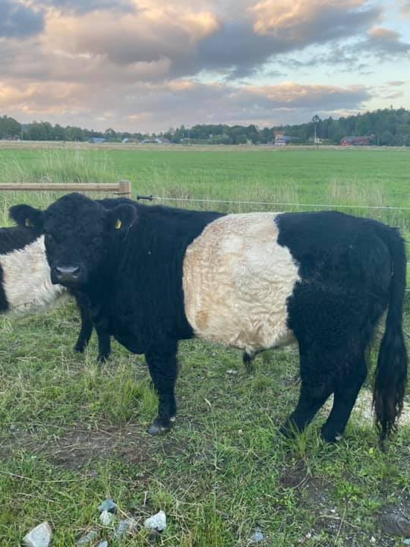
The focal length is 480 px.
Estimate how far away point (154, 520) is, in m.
2.691
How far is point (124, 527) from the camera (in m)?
2.652
